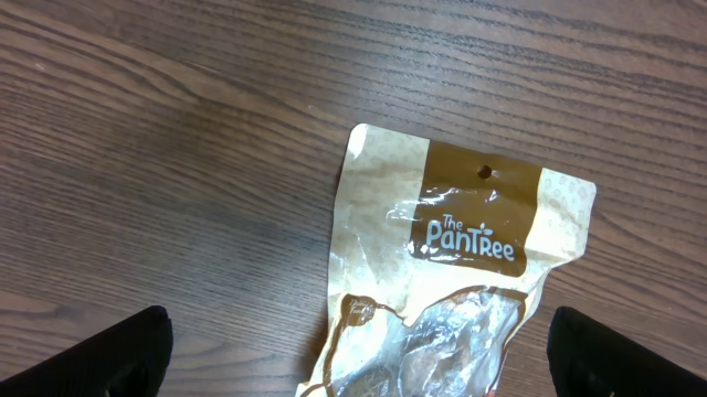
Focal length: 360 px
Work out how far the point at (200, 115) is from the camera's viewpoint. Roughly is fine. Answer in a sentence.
The estimated depth of the point at (200, 115) from the camera is 189 mm.
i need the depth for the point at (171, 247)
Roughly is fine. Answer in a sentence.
The camera sees the point at (171, 247) at a depth of 212 mm.
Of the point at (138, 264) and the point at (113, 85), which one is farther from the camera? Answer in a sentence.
Between the point at (113, 85) and the point at (138, 264), the one lying at greater depth is the point at (138, 264).
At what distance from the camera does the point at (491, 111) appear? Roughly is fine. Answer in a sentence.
The z-distance from the camera to the point at (491, 111) is 200 mm.
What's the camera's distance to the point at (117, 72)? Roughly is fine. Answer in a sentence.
In this image, the depth of the point at (117, 72) is roughly 180 mm.
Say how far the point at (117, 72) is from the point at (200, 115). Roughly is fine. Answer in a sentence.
The direct distance between the point at (117, 72) and the point at (200, 115) works out to 44 mm.
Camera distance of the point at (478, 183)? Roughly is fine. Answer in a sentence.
The z-distance from the camera to the point at (478, 183) is 201 mm.
